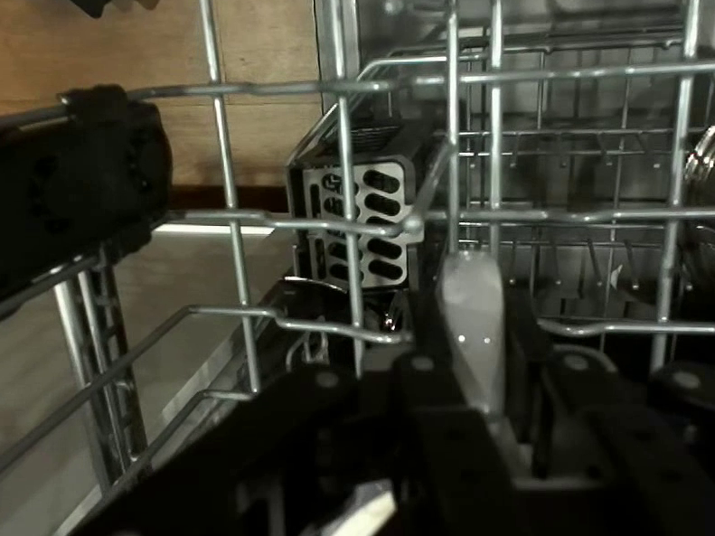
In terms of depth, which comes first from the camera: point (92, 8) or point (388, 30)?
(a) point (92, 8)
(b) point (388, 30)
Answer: b
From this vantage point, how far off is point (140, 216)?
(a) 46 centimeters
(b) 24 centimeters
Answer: b
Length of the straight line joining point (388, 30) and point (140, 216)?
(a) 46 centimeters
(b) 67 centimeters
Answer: a
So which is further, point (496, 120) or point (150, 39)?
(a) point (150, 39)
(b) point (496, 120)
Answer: a
